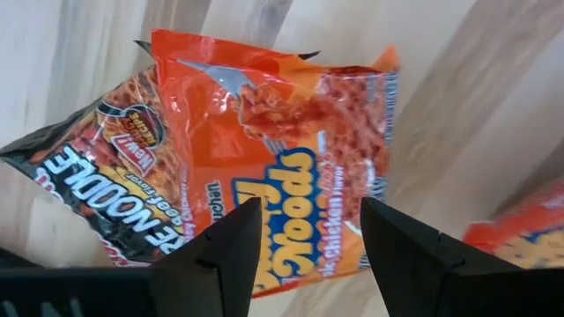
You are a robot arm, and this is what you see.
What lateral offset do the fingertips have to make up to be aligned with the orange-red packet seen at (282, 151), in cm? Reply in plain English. The lateral offset of the orange-red packet seen at (282, 151) from the gripper fingertips is 1.1cm to the left.
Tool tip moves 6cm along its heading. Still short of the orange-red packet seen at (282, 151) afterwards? no
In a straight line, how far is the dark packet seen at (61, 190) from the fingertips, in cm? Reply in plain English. The dark packet seen at (61, 190) lies roughly 13.9cm from the fingertips.
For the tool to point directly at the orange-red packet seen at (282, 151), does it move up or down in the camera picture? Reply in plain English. In the gripper's camera frame, the direction toward the orange-red packet seen at (282, 151) is up.
